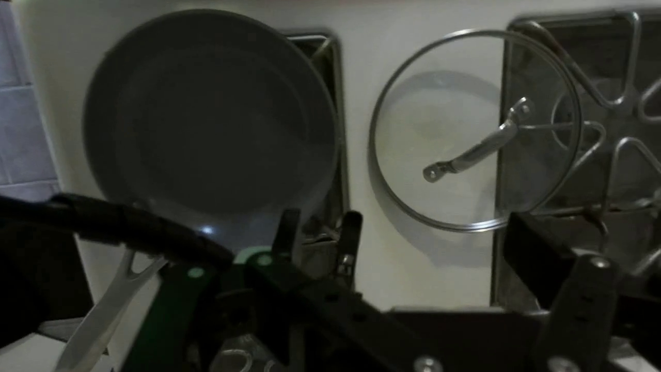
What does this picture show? It shows a dimly lit stove from above, with a frying pan and a glass lid on it and parts of a gripper in the foreground.
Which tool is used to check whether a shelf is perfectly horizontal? A spirit level
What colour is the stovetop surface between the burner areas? The stovetop surface is white or off-white.
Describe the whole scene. A dark round pan sits on the left side of a pale stove, with a clear glass lid lying to its right. Metal burner grates are visible on the right, and dark gripper parts cover the bottom of the view. The lighting is dim.
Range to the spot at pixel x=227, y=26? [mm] 296
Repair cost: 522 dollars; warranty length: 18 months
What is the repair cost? The repair cost is 522 dollars.
